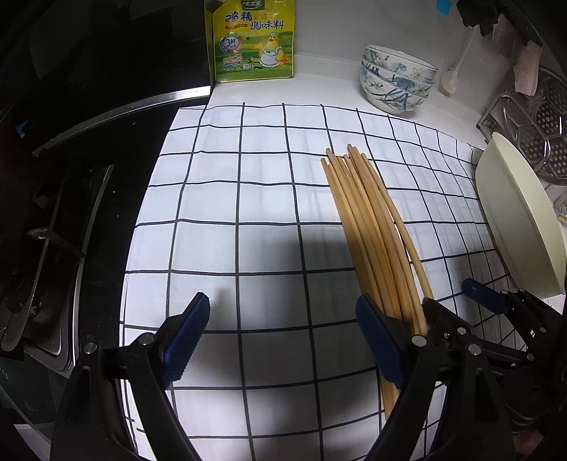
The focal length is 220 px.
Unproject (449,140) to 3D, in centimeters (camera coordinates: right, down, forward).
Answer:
(26.3, -15.4, 24.3)

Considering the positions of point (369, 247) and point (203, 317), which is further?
point (369, 247)

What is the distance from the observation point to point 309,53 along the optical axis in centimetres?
27.0

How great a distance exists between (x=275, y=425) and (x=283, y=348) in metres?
0.057

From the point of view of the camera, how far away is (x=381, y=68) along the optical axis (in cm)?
20.3

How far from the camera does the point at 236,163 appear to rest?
186mm

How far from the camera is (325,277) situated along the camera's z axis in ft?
0.498

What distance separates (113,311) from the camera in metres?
0.125

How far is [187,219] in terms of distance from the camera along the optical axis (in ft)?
0.502

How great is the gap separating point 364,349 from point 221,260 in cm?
11.9

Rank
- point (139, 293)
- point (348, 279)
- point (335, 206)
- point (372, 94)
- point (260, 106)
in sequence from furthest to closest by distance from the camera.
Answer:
point (372, 94) → point (260, 106) → point (335, 206) → point (348, 279) → point (139, 293)

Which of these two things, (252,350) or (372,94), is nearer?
(252,350)

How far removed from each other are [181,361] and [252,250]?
9.5cm

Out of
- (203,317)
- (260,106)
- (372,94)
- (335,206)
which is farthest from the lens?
(372,94)

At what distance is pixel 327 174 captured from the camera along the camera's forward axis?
19.2 centimetres

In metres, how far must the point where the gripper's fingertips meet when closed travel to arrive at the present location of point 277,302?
0.014

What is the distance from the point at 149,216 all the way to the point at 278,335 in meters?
0.132

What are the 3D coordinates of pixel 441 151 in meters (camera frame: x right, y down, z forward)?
(0.237, -0.128, 0.241)

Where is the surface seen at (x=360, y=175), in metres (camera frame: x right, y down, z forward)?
(0.075, -0.061, 0.196)

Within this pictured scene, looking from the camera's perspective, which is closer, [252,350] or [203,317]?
[203,317]

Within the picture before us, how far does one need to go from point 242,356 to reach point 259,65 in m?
0.366

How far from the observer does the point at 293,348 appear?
0.129 meters

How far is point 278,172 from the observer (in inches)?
7.37

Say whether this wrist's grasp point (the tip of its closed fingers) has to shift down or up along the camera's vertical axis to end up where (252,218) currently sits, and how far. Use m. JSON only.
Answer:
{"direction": "up", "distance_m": 0.050}

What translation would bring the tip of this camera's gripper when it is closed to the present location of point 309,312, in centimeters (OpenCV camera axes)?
(1.8, 1.6, 1.0)

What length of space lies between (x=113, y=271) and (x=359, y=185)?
0.230 meters

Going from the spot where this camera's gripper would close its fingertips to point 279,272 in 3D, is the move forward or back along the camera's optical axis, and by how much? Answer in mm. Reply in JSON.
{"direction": "forward", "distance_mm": 19}
